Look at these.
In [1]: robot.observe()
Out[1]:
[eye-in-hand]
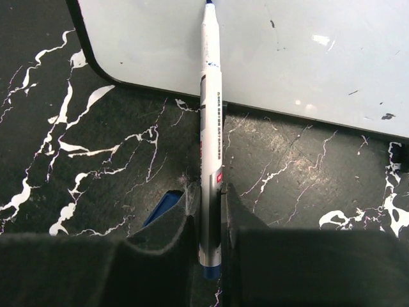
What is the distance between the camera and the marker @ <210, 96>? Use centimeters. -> The marker @ <210, 96> has a depth from the camera of 12.4 cm.
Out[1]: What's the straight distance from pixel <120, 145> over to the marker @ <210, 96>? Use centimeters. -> From pixel <120, 145> to the marker @ <210, 96> it is 10.3 cm.
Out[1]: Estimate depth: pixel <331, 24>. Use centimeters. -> The depth at pixel <331, 24> is 12.0 cm.
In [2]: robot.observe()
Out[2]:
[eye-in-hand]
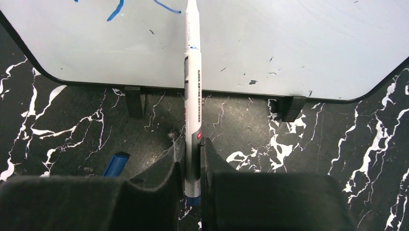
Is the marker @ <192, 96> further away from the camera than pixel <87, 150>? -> no
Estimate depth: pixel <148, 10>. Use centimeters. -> In this image, the depth of pixel <148, 10> is roughly 13.0 cm.
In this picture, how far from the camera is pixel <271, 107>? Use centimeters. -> The distance between the lens and pixel <271, 107> is 22.5 cm.
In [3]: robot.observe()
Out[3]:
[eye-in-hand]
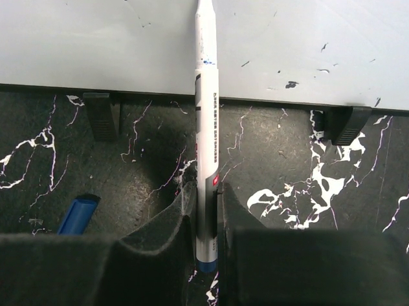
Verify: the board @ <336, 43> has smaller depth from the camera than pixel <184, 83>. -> yes
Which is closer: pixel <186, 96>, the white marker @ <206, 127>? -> Looking at pixel <186, 96> and the white marker @ <206, 127>, the camera sits closer to the white marker @ <206, 127>.
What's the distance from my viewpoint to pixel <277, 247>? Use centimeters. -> The distance from the camera to pixel <277, 247> is 3.2 cm.
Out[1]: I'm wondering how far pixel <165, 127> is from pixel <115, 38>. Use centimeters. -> From pixel <115, 38> to pixel <165, 127> it is 6.9 cm.
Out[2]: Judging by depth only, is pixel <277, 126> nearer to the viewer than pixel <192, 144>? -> no
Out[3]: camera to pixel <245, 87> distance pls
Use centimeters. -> Pixel <245, 87> has a depth from the camera of 15.5 cm.
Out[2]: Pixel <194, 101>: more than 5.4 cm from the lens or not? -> yes
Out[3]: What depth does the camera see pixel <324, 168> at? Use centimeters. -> From where the picture was taken, pixel <324, 168> is about 19.9 cm away.
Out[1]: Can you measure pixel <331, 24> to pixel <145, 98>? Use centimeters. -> A string stretched from pixel <331, 24> to pixel <145, 98> would measure 12.9 cm.
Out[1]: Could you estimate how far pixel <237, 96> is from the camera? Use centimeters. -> The distance from the camera to pixel <237, 96> is 16.8 cm.
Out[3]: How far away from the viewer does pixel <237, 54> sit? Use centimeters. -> The distance from the camera to pixel <237, 54> is 13.5 cm.
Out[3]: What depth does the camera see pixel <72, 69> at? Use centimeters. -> Measured from the camera, pixel <72, 69> is 14.6 cm away.
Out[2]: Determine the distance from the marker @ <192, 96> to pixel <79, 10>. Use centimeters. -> The distance separating the marker @ <192, 96> and pixel <79, 10> is roughly 9.1 cm.
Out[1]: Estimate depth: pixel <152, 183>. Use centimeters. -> The image puts pixel <152, 183> at a depth of 20.3 cm.
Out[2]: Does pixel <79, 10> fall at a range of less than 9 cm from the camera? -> no
